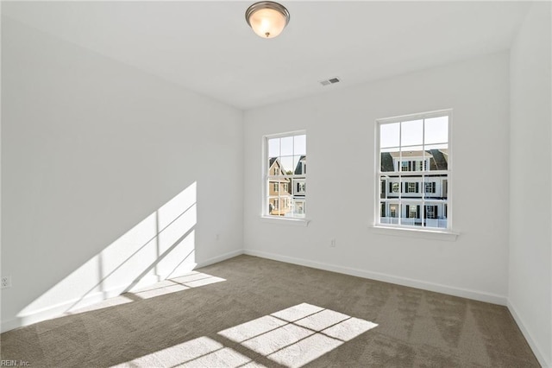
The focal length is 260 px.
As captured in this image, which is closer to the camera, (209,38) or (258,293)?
(209,38)

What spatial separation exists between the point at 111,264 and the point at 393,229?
3.69 m

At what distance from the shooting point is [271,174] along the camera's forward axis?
16.3 ft

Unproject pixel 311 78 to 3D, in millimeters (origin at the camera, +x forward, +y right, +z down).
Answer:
(3668, 515, -1520)

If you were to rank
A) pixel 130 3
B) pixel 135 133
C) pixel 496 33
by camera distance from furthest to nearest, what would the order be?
1. pixel 135 133
2. pixel 496 33
3. pixel 130 3

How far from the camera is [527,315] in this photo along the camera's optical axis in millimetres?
2273

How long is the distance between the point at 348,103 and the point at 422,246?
7.56ft

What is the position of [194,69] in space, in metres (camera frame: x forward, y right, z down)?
(3.40, -1.09, -1.52)

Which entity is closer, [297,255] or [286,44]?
[286,44]

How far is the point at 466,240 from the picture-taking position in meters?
3.11

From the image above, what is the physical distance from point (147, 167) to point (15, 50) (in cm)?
165

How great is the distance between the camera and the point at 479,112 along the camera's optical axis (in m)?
3.05

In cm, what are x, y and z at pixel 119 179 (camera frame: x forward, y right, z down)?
(320, -196, -6)

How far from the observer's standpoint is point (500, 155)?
9.65 feet

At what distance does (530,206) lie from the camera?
222 centimetres

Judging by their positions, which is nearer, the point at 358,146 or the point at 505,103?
the point at 505,103

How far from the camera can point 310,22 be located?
242 cm

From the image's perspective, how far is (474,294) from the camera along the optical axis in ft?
9.92

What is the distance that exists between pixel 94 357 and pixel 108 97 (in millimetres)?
2726

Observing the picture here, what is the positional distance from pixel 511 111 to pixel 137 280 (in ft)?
16.2

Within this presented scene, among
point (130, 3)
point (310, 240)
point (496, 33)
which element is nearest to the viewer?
point (130, 3)

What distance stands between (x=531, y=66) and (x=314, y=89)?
2495 mm

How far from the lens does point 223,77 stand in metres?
3.63
